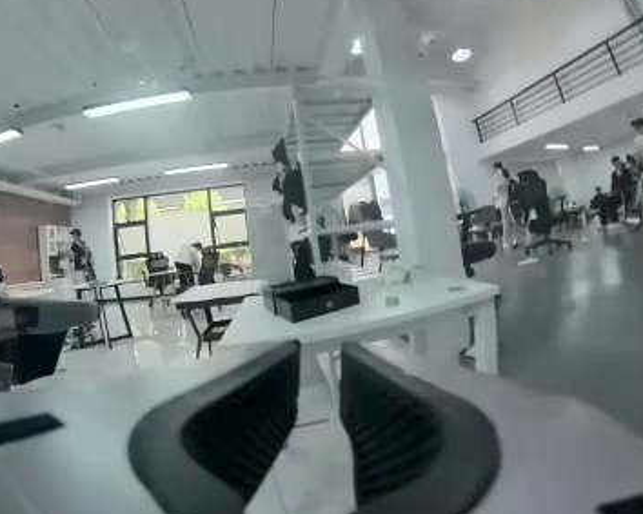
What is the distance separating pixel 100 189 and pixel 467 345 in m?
6.158

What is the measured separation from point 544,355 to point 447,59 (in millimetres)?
7613

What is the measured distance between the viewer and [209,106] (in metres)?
3.118

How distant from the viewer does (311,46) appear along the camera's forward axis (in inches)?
89.18

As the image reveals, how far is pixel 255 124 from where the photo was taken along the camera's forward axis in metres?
3.887

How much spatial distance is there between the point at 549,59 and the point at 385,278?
7196 millimetres

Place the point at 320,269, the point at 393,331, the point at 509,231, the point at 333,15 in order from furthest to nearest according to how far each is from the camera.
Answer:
1. the point at 509,231
2. the point at 333,15
3. the point at 320,269
4. the point at 393,331

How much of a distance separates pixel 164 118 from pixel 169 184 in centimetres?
168.7

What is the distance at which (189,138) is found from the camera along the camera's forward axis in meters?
3.954

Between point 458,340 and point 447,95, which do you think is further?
point 447,95

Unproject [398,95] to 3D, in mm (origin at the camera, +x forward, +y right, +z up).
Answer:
(1199, 398, 807)

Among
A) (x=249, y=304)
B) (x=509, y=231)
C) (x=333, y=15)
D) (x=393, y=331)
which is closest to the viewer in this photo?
(x=393, y=331)

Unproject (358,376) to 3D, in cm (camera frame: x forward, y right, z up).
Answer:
(9.9, 1.3, -4.4)

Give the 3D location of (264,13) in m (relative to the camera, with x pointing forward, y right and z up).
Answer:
(1.724, -0.494, 2.028)

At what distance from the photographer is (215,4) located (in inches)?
59.66

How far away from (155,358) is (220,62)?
3090 millimetres

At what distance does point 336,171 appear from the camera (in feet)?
6.322

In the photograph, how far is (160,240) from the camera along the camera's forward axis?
467.5 cm

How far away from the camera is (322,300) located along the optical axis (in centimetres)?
80.5

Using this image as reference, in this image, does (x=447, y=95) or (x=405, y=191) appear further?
(x=447, y=95)

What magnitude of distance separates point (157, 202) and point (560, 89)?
879.0 centimetres

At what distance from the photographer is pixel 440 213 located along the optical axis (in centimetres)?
125.6
